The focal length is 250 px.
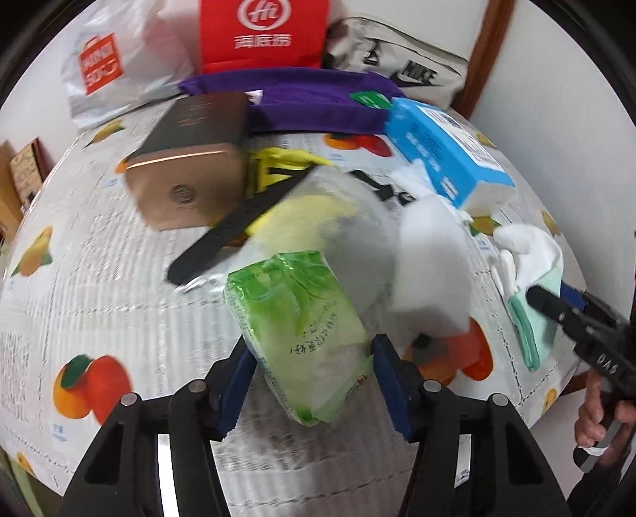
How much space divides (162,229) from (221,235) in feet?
0.20

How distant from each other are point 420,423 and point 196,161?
0.16 meters

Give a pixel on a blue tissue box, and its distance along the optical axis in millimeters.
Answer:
[446,155], 199 millimeters

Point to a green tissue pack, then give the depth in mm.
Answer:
(298, 334), 95 mm

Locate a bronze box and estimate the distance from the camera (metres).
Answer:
(191, 167), 0.125 metres

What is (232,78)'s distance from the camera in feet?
1.02

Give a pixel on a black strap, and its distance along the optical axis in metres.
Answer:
(235, 227), 0.146 metres

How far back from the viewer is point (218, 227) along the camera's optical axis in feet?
0.49

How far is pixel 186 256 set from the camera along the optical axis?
14.2 cm

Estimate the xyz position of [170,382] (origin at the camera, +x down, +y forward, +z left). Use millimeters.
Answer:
(68, 106, 83)

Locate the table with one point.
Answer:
(80, 286)

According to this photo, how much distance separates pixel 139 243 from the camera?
0.489 ft

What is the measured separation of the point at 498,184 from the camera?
18.2cm

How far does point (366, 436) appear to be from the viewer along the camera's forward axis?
0.348 ft

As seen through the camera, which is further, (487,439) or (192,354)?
(192,354)

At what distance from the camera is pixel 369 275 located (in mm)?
154

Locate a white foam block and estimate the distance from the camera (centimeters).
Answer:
[432,271], 12.0 centimeters

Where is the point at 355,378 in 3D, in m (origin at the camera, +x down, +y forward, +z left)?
(0.053, 0.099, -0.017)

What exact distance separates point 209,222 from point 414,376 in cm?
16.0

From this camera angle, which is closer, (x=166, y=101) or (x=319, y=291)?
(x=319, y=291)

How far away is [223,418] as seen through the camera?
0.06 meters

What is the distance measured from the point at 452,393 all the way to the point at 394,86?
0.47 m

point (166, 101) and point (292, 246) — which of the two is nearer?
point (292, 246)
